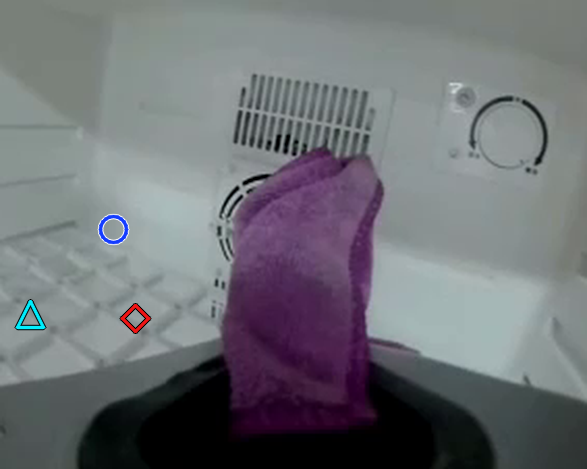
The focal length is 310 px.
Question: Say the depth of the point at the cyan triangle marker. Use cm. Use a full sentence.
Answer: The point at the cyan triangle marker sits 13.2 cm from the camera.

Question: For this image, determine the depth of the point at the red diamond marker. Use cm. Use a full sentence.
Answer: In this image, the depth of the point at the red diamond marker is roughly 15.7 cm.

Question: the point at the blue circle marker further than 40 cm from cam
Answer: No.

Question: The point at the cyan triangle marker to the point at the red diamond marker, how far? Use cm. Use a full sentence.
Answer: The actual distance between the point at the cyan triangle marker and the point at the red diamond marker is close to 5.5 cm.

